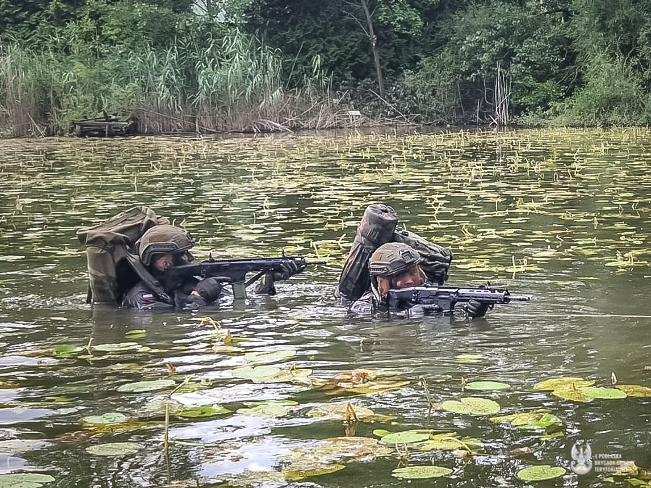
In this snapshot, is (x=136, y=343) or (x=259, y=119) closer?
(x=136, y=343)

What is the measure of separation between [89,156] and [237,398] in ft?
64.1

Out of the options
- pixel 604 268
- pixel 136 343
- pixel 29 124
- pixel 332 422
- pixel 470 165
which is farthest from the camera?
pixel 29 124

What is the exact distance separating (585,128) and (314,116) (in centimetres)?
928

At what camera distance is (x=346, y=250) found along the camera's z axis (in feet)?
33.2

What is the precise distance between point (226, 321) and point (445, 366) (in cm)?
219

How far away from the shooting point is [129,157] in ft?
75.6

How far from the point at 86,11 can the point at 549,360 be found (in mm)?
36511

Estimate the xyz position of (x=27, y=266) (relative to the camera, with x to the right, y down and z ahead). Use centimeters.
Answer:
(-295, 22, 993)

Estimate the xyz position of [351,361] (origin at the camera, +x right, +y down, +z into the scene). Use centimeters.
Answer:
(16, 71, 600)

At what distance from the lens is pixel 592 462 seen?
4055 millimetres

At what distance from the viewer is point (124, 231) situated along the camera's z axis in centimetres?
808

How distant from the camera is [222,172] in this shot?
19.3 m

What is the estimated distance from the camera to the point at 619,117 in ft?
101

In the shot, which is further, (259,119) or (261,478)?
(259,119)

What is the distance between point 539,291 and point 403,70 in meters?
32.9

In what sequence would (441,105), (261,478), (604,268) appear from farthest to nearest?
(441,105) > (604,268) > (261,478)

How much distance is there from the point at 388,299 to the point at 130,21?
110ft

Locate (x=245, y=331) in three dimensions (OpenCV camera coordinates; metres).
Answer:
(-0.56, 0.61, 7.04)

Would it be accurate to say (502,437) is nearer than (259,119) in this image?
Yes

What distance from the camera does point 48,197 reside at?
15.5 m

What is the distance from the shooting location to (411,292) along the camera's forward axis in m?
7.11

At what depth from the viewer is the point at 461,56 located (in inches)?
1442
